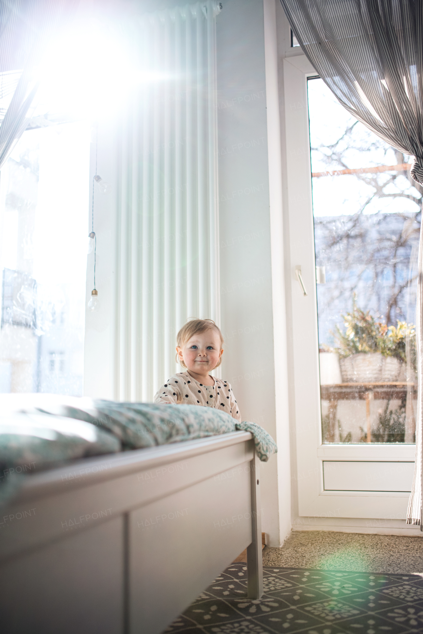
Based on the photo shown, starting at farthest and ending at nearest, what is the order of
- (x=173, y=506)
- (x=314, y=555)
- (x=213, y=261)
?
(x=213, y=261) → (x=314, y=555) → (x=173, y=506)

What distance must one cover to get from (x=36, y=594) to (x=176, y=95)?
1982 mm

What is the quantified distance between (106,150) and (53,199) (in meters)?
0.40

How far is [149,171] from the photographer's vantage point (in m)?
2.03

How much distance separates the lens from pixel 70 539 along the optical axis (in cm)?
52

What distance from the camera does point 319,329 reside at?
205cm

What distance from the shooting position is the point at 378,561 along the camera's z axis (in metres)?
1.52

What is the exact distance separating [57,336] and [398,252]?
1564 mm

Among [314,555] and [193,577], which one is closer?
[193,577]

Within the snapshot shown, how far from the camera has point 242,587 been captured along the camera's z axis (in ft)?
4.40

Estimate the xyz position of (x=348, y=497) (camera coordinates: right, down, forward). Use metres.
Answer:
(0.55, 0.72, 1.90)

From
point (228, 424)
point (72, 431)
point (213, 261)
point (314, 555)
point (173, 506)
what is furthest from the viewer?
point (213, 261)

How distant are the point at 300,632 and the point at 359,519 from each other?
3.06 ft

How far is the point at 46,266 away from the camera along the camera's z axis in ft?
7.47

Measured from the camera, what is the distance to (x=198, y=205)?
75.9 inches

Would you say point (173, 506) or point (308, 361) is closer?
point (173, 506)

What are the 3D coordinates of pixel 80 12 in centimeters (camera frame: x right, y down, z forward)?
(-57, -132, 205)

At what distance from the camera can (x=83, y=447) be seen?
549 mm

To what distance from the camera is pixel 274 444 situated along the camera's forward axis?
129 cm

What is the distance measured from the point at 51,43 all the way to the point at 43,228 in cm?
80

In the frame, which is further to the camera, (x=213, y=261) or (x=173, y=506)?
(x=213, y=261)

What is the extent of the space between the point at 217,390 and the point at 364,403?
0.67 meters

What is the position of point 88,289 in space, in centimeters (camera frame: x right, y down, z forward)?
(-54, -12, 206)
